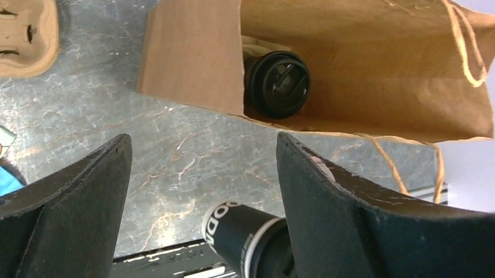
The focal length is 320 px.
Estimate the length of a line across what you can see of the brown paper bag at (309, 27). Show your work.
True size: about 33.7 cm
Opposite edges: (159, 3), (493, 58)
Apparent size = sqrt((493 - 159)^2 + (58 - 3)^2) = 338 px
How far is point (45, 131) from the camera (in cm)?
41.8
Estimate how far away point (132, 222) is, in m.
0.466
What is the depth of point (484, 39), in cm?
28.4
